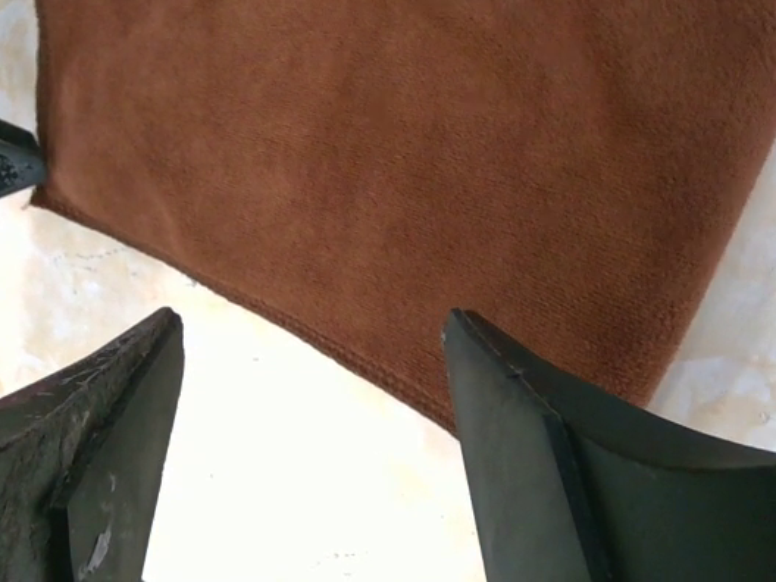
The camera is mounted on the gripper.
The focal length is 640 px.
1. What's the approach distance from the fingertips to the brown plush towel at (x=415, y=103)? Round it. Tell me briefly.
0.09 meters or so.
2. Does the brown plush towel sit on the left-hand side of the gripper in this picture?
no
